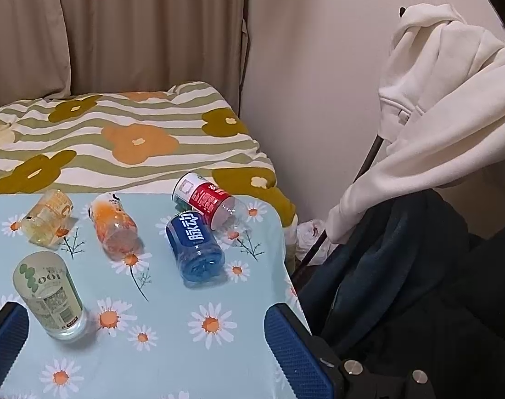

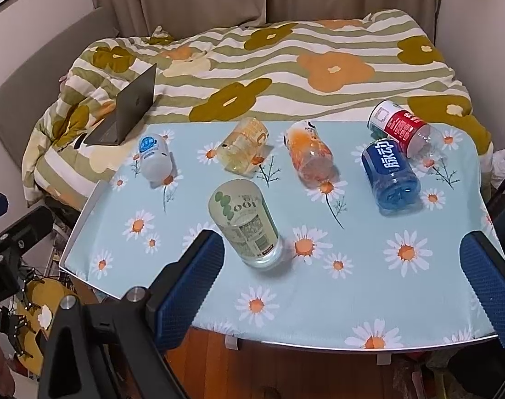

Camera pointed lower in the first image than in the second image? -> No.
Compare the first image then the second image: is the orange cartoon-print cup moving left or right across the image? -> Right.
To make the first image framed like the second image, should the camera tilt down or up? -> Down.
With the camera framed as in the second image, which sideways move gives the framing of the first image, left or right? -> Right.
